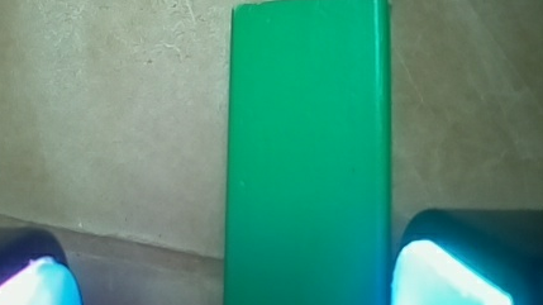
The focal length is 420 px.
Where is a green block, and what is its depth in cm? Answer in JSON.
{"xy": [308, 95], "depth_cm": 7.7}
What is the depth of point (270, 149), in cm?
7.9
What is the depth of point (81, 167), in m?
0.092
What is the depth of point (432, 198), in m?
0.090
